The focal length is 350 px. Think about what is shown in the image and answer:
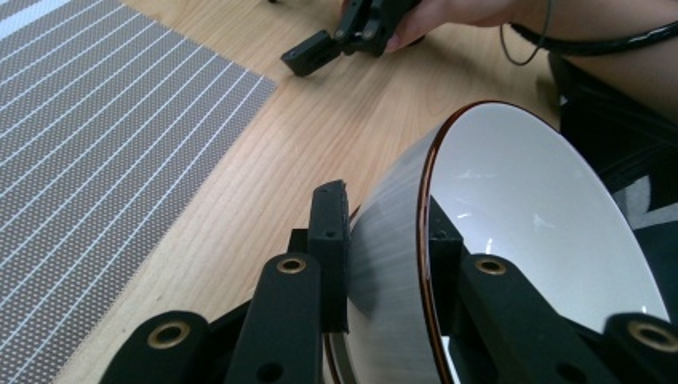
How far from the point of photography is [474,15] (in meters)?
0.268

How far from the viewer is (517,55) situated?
38.6 centimetres

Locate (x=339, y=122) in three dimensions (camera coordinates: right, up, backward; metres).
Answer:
(0.000, 0.053, -0.262)

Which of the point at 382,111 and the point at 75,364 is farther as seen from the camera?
the point at 382,111

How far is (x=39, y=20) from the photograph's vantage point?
0.226 m

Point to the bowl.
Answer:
(520, 208)

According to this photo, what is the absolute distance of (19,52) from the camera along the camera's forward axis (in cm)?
21.2

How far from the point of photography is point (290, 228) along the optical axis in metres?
0.210

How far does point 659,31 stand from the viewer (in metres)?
0.267

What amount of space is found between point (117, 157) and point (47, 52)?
90mm

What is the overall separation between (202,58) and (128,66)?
0.048 m

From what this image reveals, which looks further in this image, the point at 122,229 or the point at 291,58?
the point at 291,58

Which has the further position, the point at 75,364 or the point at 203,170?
the point at 203,170

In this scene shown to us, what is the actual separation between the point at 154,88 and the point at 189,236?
0.351 ft

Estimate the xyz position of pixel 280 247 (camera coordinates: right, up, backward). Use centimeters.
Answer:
(-3.4, -3.2, -20.3)

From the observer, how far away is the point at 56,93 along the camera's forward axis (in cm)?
20.5

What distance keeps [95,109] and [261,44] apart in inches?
5.10

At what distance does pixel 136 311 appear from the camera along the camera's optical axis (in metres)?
0.167
